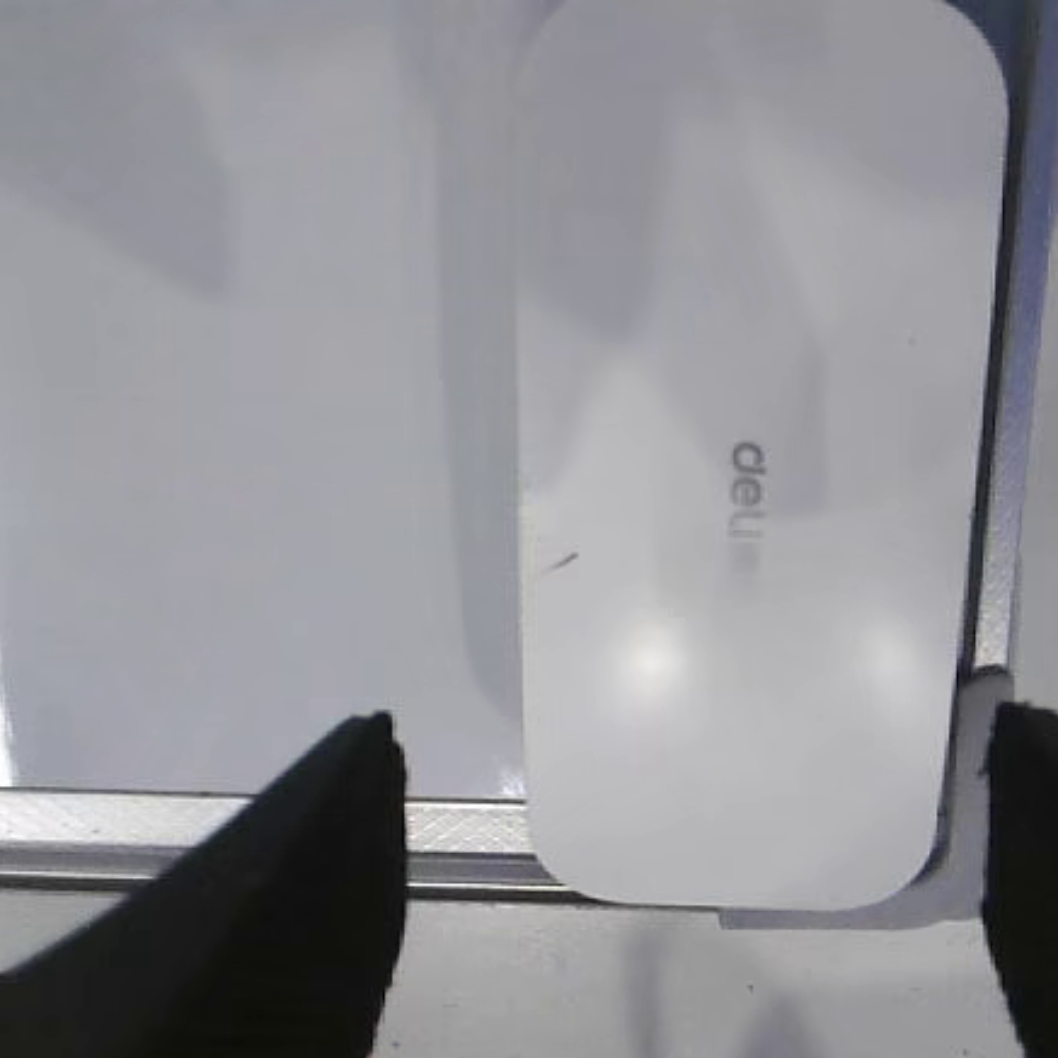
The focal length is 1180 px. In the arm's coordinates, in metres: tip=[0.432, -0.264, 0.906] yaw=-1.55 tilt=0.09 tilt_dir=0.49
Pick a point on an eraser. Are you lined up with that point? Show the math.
Eraser: pixel (754, 449)
Where the gripper would land: (695, 606)
Offset right in the picture ~ 0.007 m
Offset up in the picture ~ 0.023 m
Picture right, in the arm's axes = (cos(yaw), sin(yaw)) = (cos(-1.55), sin(-1.55)) = (0.021, -1.000)
Picture up, in the arm's axes = (-sin(yaw), cos(yaw)) = (1.000, 0.021)
Move = offset right * picture right + offset up * picture up = 0.007 * (0.021, -1.000) + 0.023 * (1.000, 0.021) = (0.023, -0.007) m
Goal = tip + move = (0.432, -0.264) + (0.023, -0.007) = (0.455, -0.271) m
Length of the move = sqrt(0.023**2 + (-0.007)**2) = 0.024 m
Lined up (within 0.02 m)? 0.024 >= 0.02, so no
